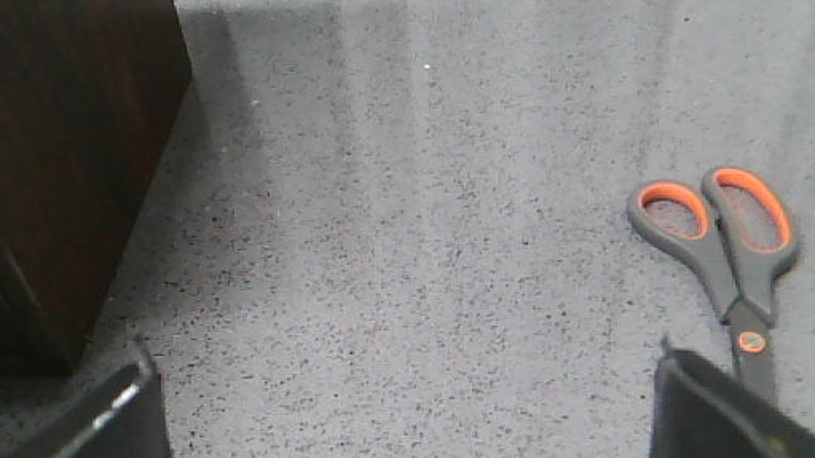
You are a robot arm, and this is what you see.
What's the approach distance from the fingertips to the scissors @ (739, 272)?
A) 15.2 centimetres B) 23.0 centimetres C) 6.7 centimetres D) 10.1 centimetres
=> B
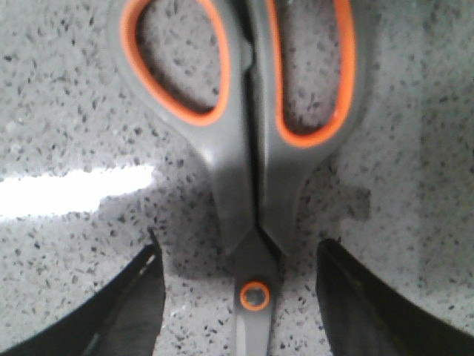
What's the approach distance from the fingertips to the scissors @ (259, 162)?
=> 1.4 centimetres.
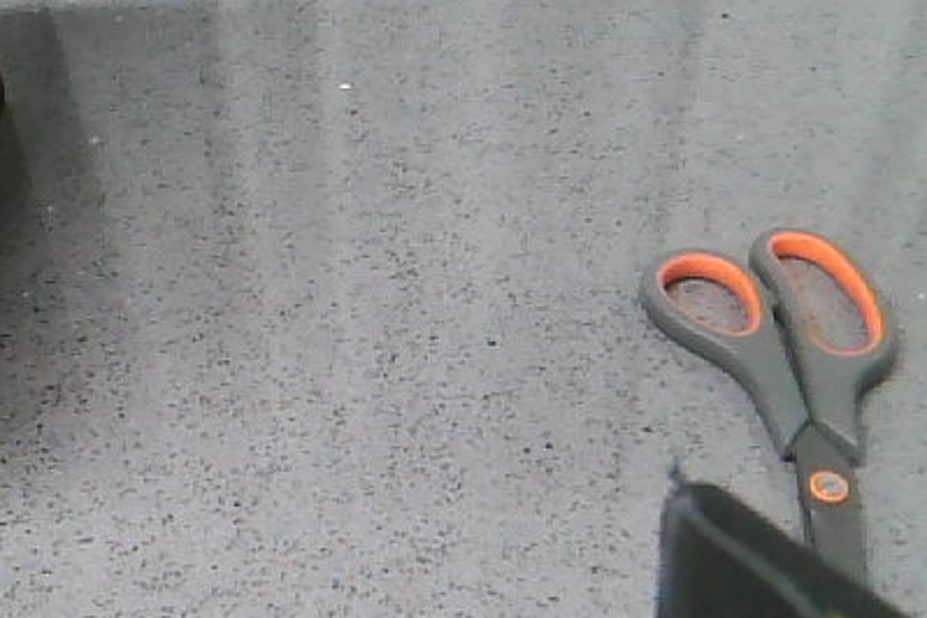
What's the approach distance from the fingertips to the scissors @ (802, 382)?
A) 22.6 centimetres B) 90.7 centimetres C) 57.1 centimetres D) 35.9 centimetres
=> A
